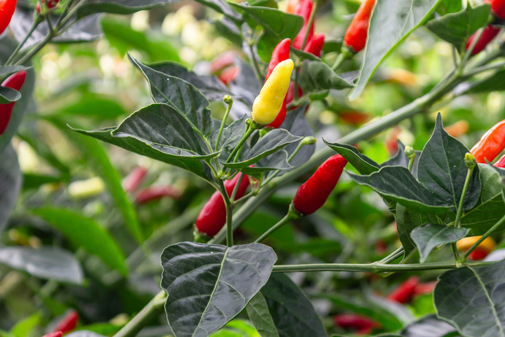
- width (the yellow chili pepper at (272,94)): 0.9 cm.
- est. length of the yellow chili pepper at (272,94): 2.7 cm.
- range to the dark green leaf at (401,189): 29.0 cm.
